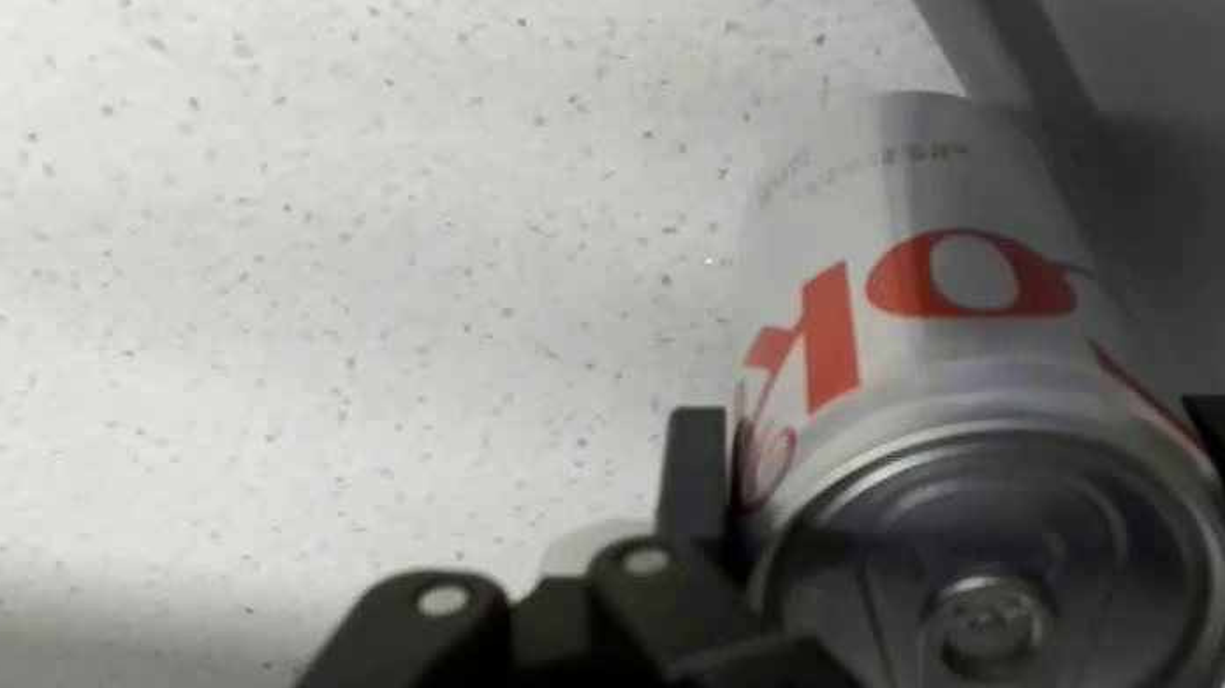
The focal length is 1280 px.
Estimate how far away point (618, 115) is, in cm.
29.0
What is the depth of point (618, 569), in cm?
12.2
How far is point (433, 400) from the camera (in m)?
0.338
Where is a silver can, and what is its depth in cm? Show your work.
Pixel: (981, 514)
Opposite edges: (755, 567), (1142, 356)
Apparent span = √((1142 - 755)² + (567 - 356)²) = 441 px
Physical span ≈ 5.1 cm
Distance = focal length · physical span / apparent span = 1280 · 5.1 / 441 = 14.8 cm
